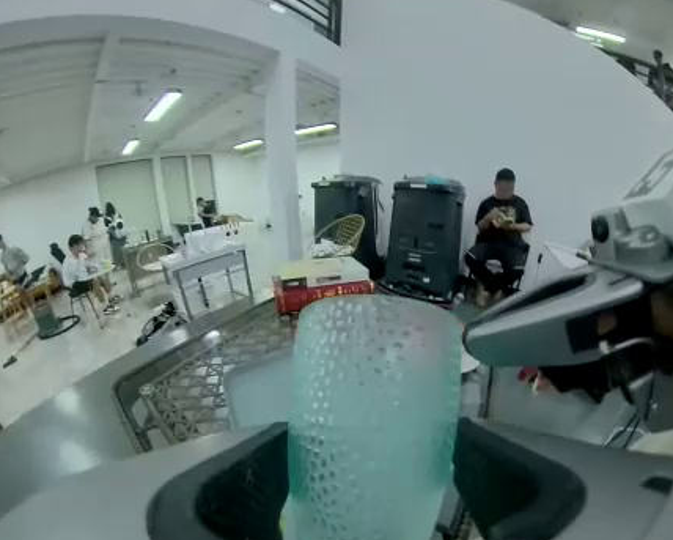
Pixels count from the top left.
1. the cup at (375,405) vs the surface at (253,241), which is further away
surface at (253,241)
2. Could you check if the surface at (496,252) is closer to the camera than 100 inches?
yes
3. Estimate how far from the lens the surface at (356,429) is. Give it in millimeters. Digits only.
57
